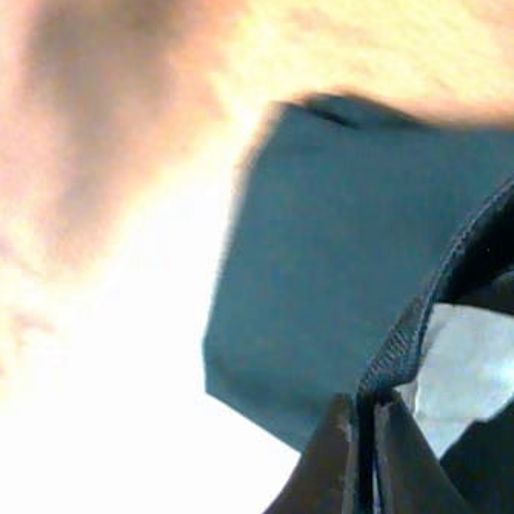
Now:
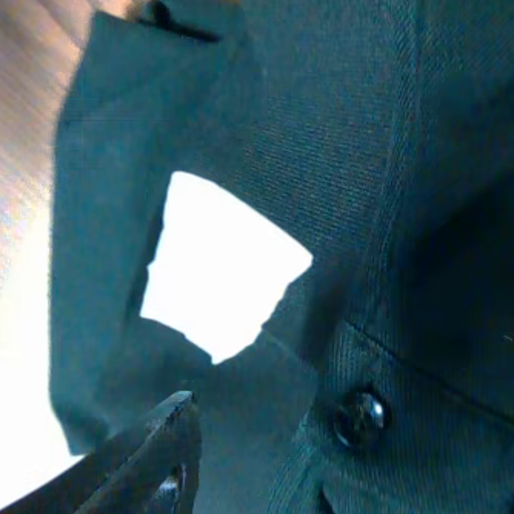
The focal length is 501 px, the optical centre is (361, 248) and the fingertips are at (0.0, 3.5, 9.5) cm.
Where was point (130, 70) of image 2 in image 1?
[307, 139]
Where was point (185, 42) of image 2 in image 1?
[344, 128]
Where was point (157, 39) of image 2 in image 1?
[326, 124]
